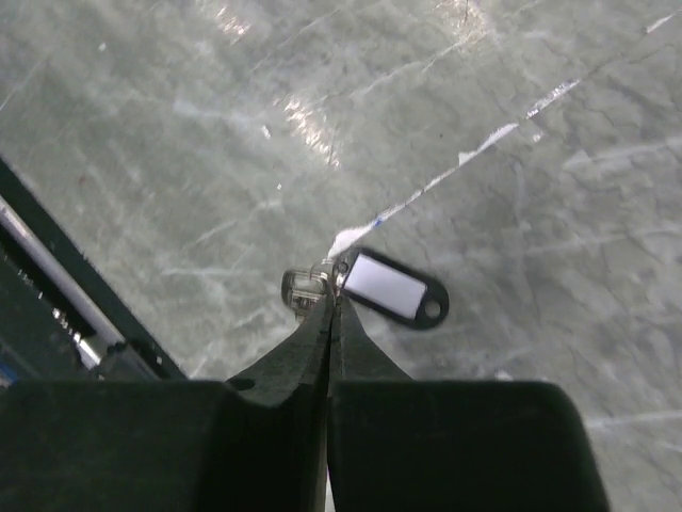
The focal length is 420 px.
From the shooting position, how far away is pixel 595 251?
0.492 ft

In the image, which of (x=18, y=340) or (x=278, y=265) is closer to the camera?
(x=278, y=265)

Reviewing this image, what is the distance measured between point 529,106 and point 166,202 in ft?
0.494

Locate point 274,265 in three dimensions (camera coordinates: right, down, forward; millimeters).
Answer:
(-32, 5, 182)

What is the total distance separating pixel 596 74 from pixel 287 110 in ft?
0.350

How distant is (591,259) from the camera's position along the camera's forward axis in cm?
15.1

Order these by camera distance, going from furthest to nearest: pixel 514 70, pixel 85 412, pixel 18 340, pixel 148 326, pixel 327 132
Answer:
pixel 18 340
pixel 148 326
pixel 327 132
pixel 514 70
pixel 85 412

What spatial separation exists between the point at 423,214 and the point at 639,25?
8.8 centimetres

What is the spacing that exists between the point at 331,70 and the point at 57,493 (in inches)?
5.86

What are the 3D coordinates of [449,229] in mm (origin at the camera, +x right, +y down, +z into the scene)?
(38, -9, 160)

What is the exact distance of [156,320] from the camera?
0.207 m

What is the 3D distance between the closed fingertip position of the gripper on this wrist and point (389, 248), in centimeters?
3.5

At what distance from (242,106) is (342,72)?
0.042m

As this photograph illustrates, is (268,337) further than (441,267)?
Yes

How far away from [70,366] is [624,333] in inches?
10.61

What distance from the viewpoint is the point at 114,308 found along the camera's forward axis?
0.706ft

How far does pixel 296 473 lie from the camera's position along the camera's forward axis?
0.061 meters

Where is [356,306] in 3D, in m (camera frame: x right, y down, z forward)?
(0.003, 0.022, 0.179)

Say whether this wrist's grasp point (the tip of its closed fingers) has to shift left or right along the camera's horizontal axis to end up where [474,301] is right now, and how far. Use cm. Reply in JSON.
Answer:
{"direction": "right", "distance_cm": 5.5}

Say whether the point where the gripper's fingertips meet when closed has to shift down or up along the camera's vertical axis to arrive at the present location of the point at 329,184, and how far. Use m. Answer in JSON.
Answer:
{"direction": "up", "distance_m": 0.046}

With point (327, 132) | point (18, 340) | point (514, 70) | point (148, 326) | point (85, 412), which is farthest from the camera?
point (18, 340)

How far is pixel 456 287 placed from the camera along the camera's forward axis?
0.166 m

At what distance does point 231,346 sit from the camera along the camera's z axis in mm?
201

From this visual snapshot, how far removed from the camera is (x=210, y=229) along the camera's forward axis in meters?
0.184

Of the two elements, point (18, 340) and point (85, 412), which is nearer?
point (85, 412)

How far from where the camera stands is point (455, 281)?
0.166 metres

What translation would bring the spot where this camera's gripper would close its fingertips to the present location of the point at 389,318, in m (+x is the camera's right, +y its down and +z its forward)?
(0.021, 0.007, 0.018)
